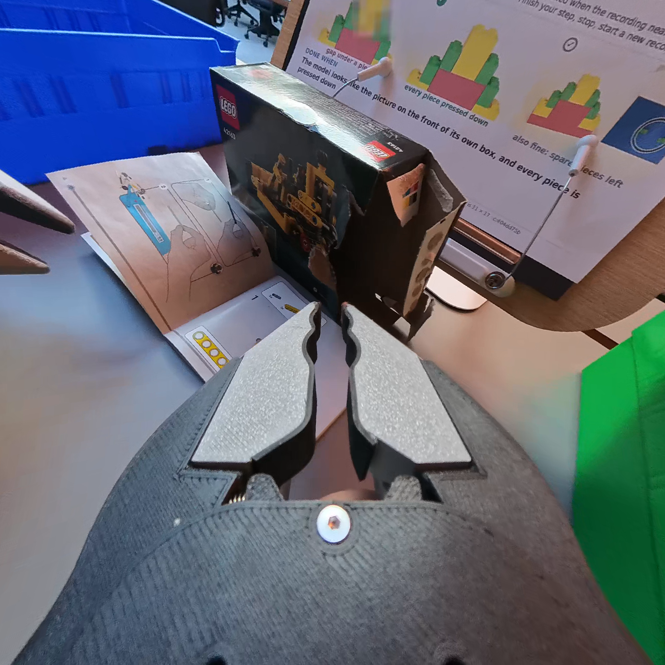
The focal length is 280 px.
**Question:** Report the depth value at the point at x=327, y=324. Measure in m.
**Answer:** 0.223 metres

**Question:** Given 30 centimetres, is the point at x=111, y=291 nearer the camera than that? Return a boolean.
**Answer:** True

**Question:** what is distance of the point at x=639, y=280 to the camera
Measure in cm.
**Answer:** 16.8 centimetres

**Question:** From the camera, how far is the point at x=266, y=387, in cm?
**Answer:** 8.4 centimetres

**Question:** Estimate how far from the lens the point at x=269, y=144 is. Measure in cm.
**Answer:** 17.4 centimetres

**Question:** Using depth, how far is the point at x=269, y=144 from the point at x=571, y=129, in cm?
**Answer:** 18.4 centimetres

